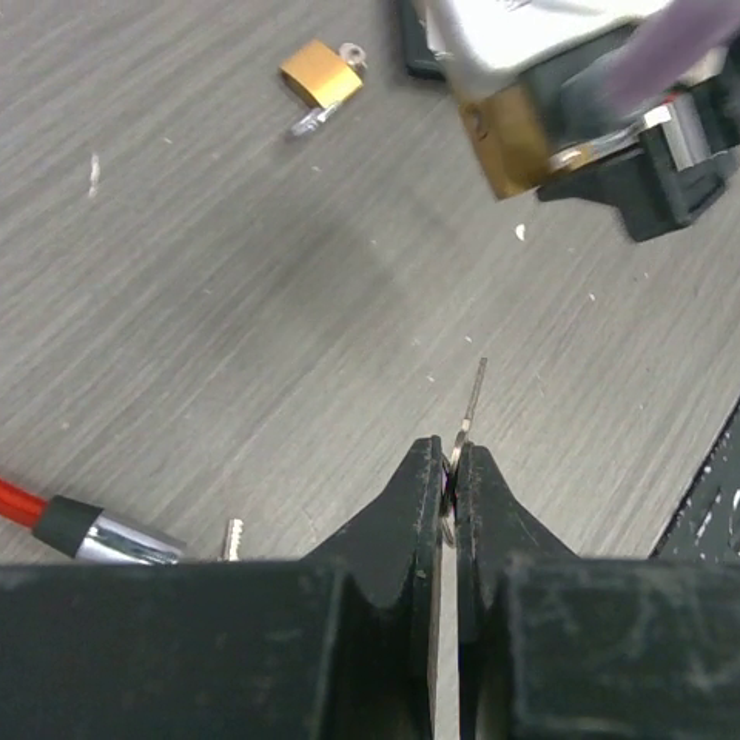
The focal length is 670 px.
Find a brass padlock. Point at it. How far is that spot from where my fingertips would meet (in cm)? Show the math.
Where the fingertips would meet: at (443, 454), depth ≈ 14.9 cm
Brass padlock: at (324, 73), depth ≈ 38.3 cm
Ahead = object depth - fingertip depth = 38.3 - 14.9 = 23.4 cm
Right of the fingertips ≈ -7.4 cm
Down from the fingertips ≈ -19.1 cm
Total distance = sqrt(ahead^2 + right^2 + down^2) = sqrt(23.4^2 + (-7.4)^2 + (-19.1)^2) = 31.1 cm
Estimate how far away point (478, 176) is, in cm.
42.2
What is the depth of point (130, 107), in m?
0.35
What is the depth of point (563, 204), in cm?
44.2
